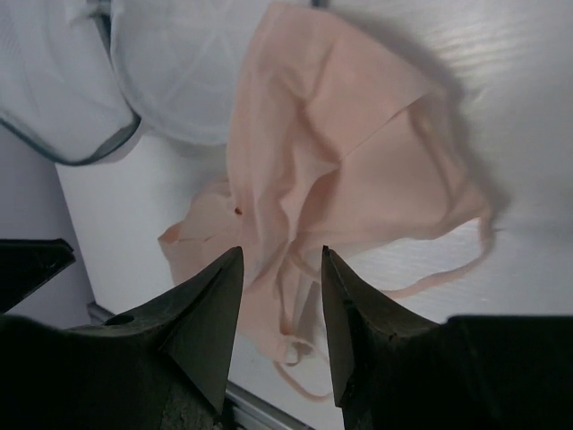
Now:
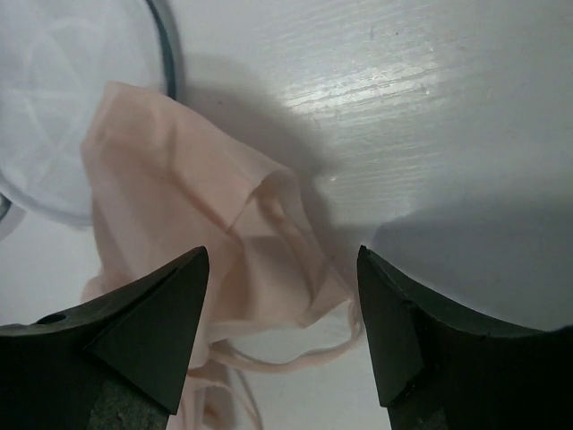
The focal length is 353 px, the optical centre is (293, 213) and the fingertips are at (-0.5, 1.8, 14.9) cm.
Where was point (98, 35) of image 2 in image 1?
out of view
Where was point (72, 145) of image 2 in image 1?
[200, 70]
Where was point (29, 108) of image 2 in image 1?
[163, 34]
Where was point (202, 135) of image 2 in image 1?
[363, 50]
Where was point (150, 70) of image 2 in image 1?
out of view
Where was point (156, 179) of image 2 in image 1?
[300, 95]
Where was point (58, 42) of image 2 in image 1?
out of view
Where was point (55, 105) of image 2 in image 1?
[188, 31]
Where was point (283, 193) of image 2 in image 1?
[433, 111]
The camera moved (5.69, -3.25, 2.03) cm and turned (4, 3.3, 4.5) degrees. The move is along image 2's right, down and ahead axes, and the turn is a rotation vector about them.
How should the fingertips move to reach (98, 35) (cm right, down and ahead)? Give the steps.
In image 1: out of view, so can't triangulate
Estimated depth ≈ 19.2 cm
Right of the camera ≈ -10.8 cm
Down from the camera ≈ -9.8 cm
Offset = (right, down, depth) - fingertips = (-10.8, -9.8, 19.2) - (-0.5, 1.8, 14.9) = (-10.3, -11.6, 4.3) cm
Is that point where the fingertips would close? no
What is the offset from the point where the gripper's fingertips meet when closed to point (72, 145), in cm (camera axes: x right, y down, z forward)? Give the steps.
In image 1: (200, 70)
Lens distortion: small
Corrected for the turn = (200, 70) rotated by (-4, -3.3, -4.5) degrees = (171, 104)
Disparity in x = 171 - 72 = 99 px
Pixels from centre = 171 - 293 = -122 px
Depth = (focal length * move right - pixels from centre * move ahead) / disparity = (353 * 5.69 - (-122) * 2.03) / 99 = (2008.57 - (-247.66)) / 99 = 2256.23 / 99 = 22.8 cm
Right of the camera ≈ -14.5 cm
Down from the camera ≈ -4.4 cm
Offset = (right, down, depth) - fingertips = (-14.5, -4.4, 22.8) - (-0.5, 1.8, 14.9) = (-14.0, -6.2, 7.9) cm
Is that point where the fingertips would close? no
